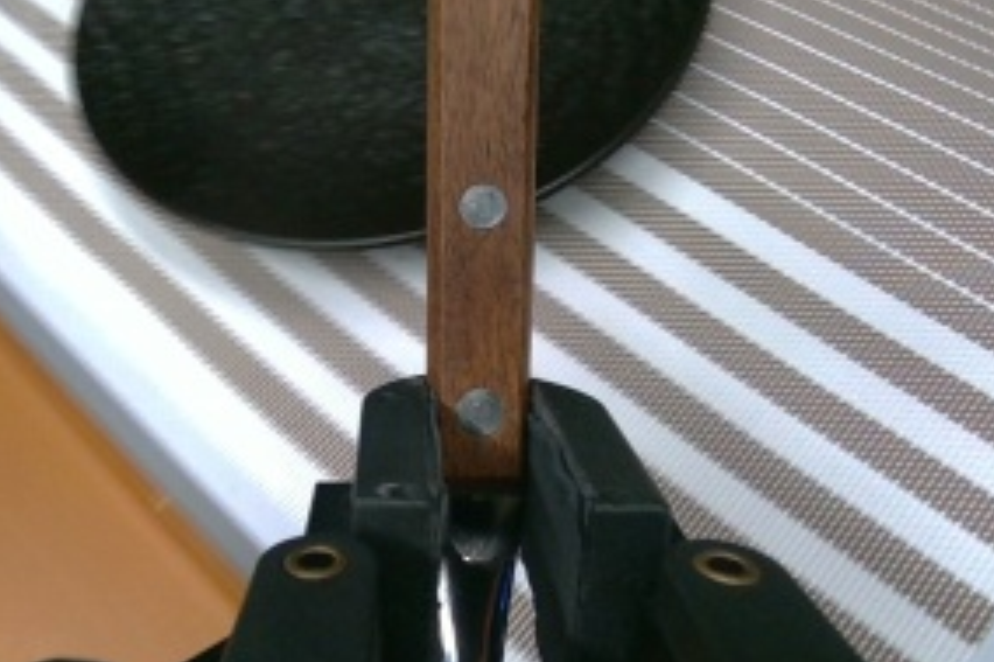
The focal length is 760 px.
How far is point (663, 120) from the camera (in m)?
0.24
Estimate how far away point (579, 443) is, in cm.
8.2
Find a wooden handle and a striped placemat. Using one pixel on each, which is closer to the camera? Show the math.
Wooden handle: at (498, 106), depth ≈ 8.5 cm
Striped placemat: at (841, 264), depth ≈ 20.9 cm
Compare the depths: 8.5 < 20.9
Closer to the camera: wooden handle
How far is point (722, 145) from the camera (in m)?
0.23
